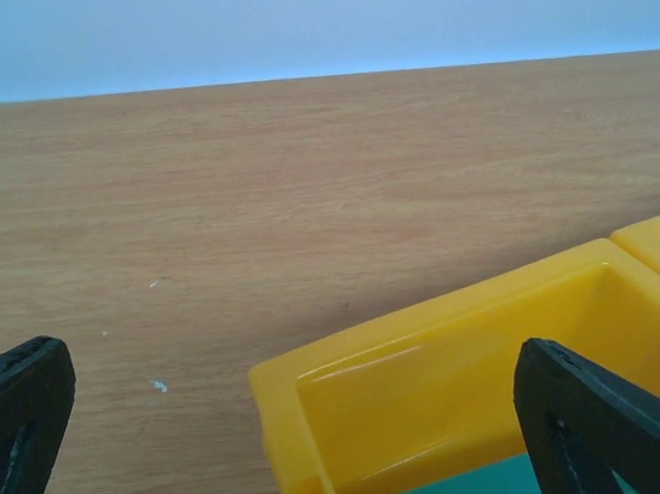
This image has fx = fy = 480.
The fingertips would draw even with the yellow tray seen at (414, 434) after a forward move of 4.5 cm.
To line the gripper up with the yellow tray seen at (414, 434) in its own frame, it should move 4.3 cm right and 7.7 cm down.
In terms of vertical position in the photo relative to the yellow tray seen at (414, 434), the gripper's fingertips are further up.
